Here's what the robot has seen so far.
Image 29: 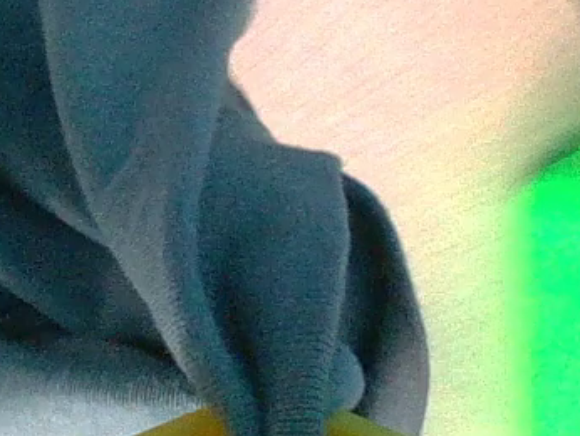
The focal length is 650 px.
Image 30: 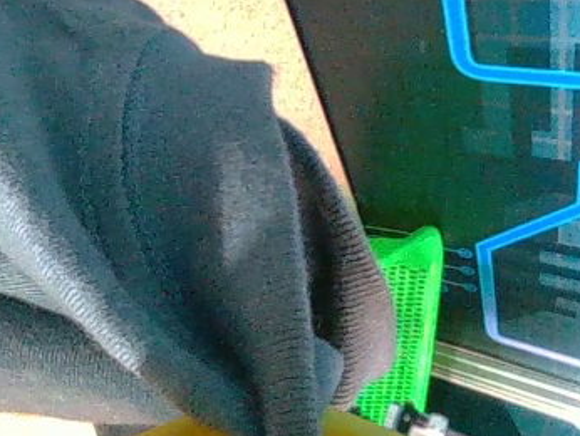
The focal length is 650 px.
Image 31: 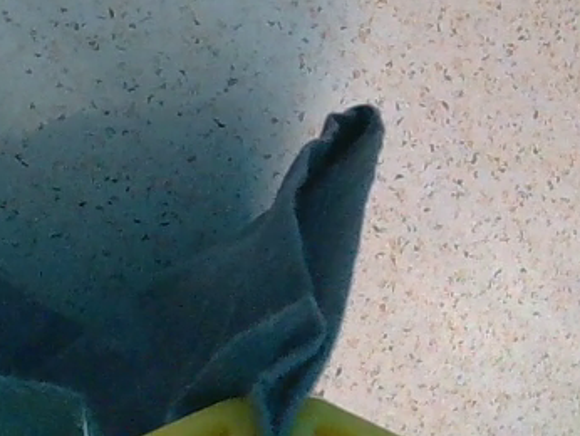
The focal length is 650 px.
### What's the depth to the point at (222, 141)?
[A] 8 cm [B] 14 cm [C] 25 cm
C

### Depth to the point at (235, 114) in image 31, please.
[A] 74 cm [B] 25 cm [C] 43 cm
B

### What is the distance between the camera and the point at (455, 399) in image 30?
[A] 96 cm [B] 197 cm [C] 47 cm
A

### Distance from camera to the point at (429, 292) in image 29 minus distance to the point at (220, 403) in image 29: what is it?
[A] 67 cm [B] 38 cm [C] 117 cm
B

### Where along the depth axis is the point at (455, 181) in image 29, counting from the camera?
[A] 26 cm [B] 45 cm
B

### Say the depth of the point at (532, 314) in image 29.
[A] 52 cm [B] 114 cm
A

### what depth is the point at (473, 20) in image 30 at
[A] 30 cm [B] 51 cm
B

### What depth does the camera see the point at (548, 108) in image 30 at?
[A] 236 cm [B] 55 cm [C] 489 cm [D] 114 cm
B

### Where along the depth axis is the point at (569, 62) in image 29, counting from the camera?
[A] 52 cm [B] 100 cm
A

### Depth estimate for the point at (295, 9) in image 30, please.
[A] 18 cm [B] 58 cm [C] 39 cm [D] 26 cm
B

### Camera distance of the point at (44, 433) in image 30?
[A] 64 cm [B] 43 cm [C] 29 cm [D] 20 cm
B

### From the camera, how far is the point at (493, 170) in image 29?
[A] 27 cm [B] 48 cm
B

